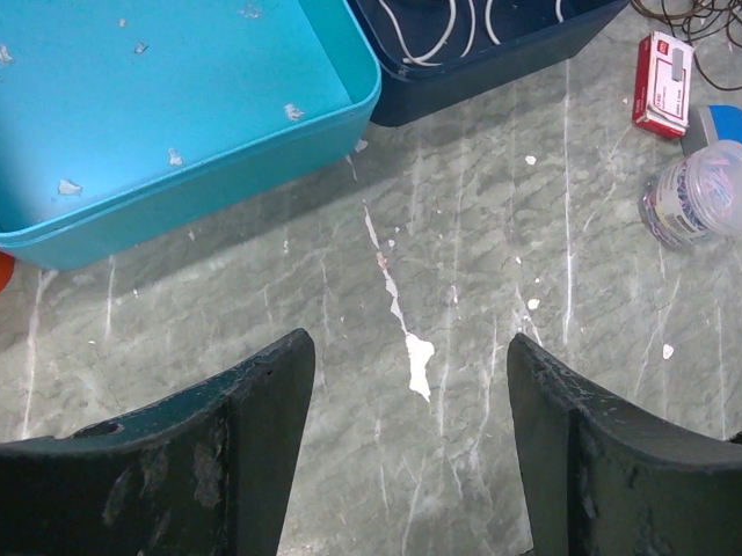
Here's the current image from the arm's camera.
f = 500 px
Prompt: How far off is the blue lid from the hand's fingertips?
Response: 33.9 cm.

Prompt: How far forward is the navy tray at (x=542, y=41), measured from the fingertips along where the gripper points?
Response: That'd be 20.7 cm.

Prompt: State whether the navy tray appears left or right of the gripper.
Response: right

